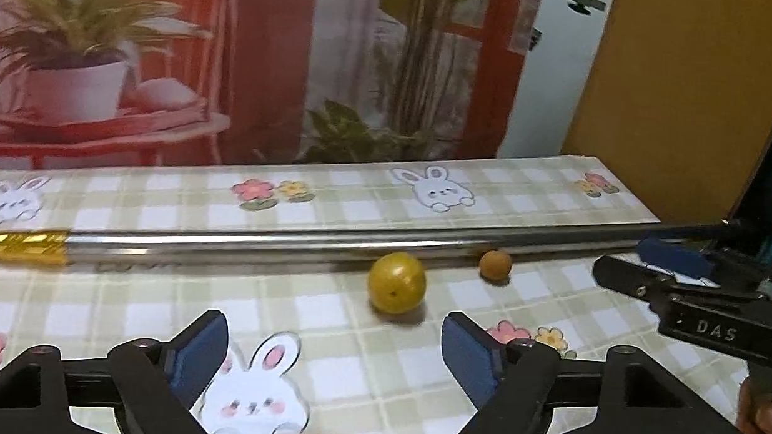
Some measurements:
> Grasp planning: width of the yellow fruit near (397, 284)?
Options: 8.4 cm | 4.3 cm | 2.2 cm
4.3 cm
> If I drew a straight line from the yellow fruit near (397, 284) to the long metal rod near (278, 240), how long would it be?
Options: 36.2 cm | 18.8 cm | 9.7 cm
9.7 cm
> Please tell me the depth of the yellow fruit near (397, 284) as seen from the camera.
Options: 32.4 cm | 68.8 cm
32.4 cm
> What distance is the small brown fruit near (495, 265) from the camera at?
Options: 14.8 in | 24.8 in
14.8 in
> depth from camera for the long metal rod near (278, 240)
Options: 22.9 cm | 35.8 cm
35.8 cm
